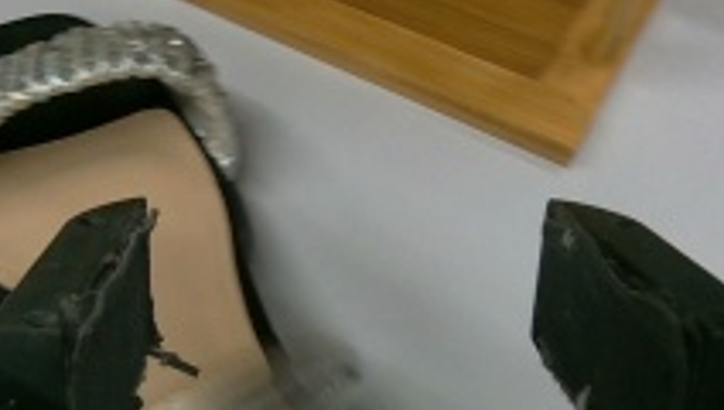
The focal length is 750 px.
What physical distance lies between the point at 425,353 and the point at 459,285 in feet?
0.076

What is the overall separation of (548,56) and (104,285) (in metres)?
0.209

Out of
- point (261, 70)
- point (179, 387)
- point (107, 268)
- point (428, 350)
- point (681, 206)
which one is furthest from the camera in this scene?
point (261, 70)

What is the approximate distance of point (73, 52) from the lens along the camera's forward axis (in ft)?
0.635

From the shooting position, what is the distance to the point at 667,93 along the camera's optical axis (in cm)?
25.6

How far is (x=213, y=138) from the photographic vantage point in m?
0.221

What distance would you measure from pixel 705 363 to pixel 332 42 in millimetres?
201

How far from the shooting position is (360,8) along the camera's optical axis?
0.268 meters

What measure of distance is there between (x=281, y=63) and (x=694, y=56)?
0.462ft

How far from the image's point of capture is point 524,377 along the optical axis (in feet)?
0.662

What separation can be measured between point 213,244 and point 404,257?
5.8 centimetres

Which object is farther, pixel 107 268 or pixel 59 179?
pixel 59 179

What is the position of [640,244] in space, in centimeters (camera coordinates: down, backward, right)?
(0.4, -8.7, 3.1)

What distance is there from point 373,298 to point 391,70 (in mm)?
80

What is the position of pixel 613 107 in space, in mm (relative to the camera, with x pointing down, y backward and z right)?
(-32, -252, 81)

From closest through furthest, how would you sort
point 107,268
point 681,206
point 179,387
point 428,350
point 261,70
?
point 107,268 < point 179,387 < point 428,350 < point 681,206 < point 261,70

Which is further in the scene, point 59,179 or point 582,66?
point 582,66

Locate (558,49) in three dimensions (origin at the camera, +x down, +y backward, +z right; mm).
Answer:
(-52, -256, 64)

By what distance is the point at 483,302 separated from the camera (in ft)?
0.699

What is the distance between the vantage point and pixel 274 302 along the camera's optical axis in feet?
0.691

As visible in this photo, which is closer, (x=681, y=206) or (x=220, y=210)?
(x=220, y=210)

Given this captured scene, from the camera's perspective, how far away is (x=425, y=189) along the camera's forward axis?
0.233 metres

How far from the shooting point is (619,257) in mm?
85
